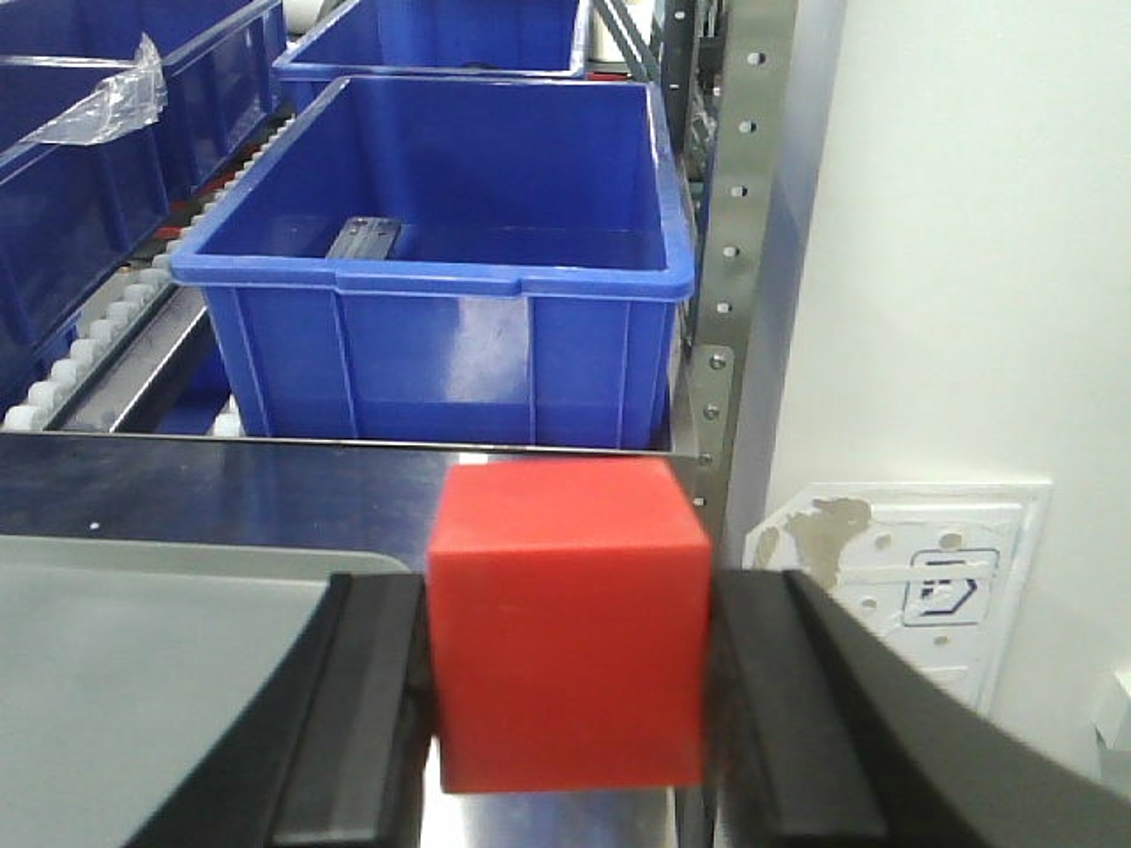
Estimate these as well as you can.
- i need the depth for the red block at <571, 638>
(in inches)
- 4.2 inches.
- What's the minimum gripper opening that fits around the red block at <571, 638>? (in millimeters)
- 35 millimeters.
